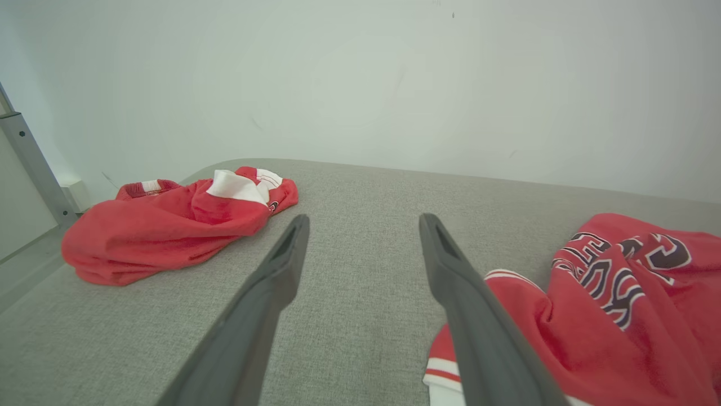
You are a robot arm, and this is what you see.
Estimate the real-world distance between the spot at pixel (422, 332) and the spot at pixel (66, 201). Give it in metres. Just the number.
0.972
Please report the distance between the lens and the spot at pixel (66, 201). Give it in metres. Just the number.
0.684
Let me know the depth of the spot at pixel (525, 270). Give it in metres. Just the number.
0.256
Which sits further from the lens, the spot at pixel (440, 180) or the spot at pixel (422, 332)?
spot at pixel (440, 180)
